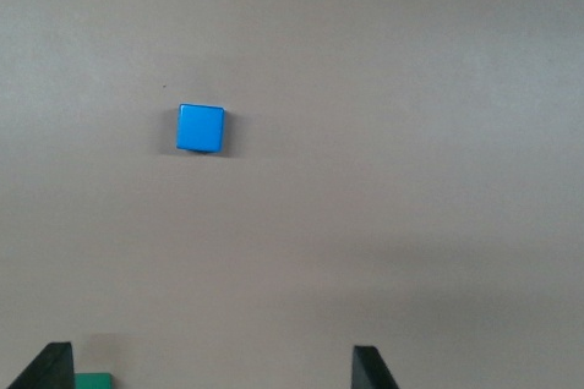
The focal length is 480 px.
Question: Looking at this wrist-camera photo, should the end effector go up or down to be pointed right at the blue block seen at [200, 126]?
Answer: up

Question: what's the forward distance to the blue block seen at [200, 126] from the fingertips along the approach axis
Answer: 14.8 inches

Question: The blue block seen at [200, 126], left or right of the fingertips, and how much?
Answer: 1.6 inches left

